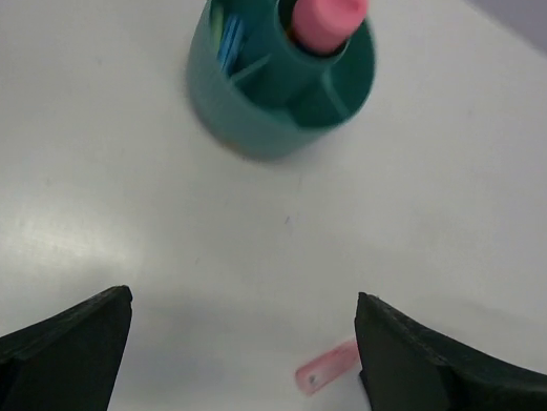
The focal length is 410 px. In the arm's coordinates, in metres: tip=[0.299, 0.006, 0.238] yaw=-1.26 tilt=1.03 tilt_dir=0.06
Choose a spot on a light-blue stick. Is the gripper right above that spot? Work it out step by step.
Light-blue stick: at (229, 44)
Spot straight below the gripper: (152, 295)
Error right in the image ≈ 0.048 m
Error up in the image ≈ 0.208 m
Image right, in the arm's axes = (cos(yaw), sin(yaw)) = (cos(-1.26), sin(-1.26)) = (0.306, -0.952)
Image up, in the arm's axes = (-sin(yaw), cos(yaw)) = (0.952, 0.306)
Move = error right × image right + error up × image up = 0.048 × (0.306, -0.952) + 0.208 × (0.952, 0.306) = (0.213, 0.018) m
New position = tip + move = (0.299, 0.006) + (0.213, 0.018) = (0.512, 0.024) m
Distance to move = √(0.213² + 0.018²) = 0.214 m
Lined up (within 0.02 m)? 0.214 ≥ 0.02, so no
